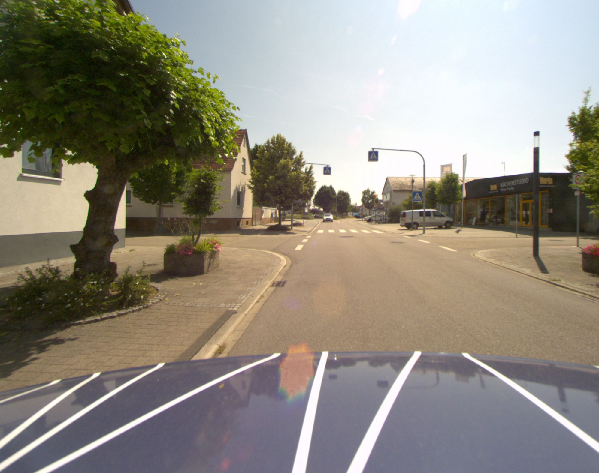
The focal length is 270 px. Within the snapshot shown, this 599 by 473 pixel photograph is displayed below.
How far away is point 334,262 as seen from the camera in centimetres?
909

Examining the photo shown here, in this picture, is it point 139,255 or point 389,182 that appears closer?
point 139,255

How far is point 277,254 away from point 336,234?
41.5 ft

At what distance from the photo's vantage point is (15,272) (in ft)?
23.1

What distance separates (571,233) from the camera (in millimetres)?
18203

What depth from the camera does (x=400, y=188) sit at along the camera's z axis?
6335cm

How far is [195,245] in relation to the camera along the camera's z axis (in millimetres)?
7363

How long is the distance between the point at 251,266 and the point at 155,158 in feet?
14.7

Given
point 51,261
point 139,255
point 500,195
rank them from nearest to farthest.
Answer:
point 51,261 → point 139,255 → point 500,195

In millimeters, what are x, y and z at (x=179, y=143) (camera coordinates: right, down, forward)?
(-1825, -1447, 4336)

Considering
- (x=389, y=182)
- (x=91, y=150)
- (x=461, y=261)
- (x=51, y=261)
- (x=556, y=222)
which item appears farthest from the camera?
(x=389, y=182)

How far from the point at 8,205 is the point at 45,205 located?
31.0 inches

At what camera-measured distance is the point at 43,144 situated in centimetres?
433

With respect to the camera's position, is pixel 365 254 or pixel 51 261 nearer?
pixel 51 261

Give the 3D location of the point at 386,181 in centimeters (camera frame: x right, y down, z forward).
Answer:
(2360, -1463, 7049)

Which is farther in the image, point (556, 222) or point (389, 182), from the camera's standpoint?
point (389, 182)

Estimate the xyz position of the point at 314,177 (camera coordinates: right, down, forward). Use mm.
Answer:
(1423, -5234, 23840)

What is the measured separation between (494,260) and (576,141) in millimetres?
6619

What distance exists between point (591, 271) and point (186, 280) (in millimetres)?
10364

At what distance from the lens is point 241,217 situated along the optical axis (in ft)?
76.1

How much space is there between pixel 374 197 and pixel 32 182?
208ft

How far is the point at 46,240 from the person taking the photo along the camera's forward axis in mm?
7660

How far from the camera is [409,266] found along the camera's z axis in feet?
28.1
